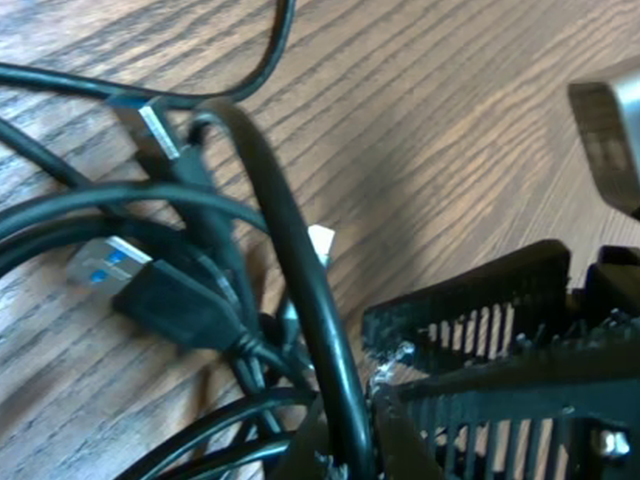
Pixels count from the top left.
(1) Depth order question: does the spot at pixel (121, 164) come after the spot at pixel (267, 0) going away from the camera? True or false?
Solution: False
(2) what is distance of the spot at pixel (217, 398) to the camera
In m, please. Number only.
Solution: 0.158
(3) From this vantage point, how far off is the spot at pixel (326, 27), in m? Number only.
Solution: 0.193
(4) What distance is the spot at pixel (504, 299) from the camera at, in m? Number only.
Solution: 0.174
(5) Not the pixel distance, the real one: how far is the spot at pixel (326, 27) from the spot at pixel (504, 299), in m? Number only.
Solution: 0.123
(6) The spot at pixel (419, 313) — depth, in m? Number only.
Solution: 0.178
